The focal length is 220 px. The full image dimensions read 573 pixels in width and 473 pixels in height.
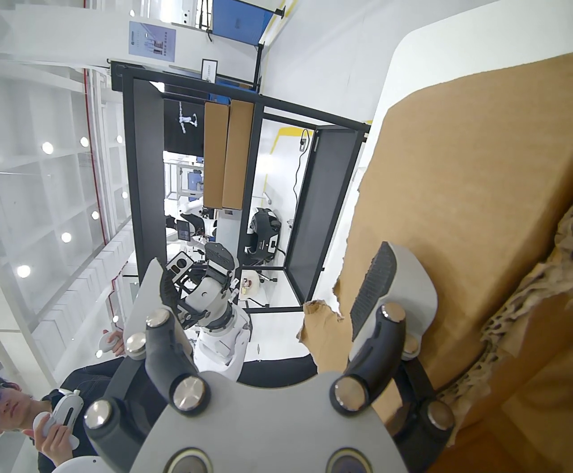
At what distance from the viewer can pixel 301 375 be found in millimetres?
1038

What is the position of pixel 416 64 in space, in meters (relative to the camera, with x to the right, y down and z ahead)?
(0.190, -0.238, 0.276)

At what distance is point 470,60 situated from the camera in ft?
0.685

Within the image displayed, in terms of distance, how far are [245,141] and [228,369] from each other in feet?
1.835

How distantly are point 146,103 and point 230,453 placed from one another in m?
0.764

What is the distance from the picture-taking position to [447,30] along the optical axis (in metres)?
0.230

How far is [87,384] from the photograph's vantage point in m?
0.796

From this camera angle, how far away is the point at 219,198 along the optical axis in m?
0.668

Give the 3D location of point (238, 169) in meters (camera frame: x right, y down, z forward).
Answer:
(-0.119, -0.192, 0.626)

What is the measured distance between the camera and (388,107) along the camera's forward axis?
32.4cm

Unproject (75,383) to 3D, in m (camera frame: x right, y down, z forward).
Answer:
(-0.804, 0.579, 0.813)

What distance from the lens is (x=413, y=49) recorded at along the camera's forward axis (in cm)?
27.8

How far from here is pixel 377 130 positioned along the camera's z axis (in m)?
0.345

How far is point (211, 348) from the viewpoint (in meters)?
0.432
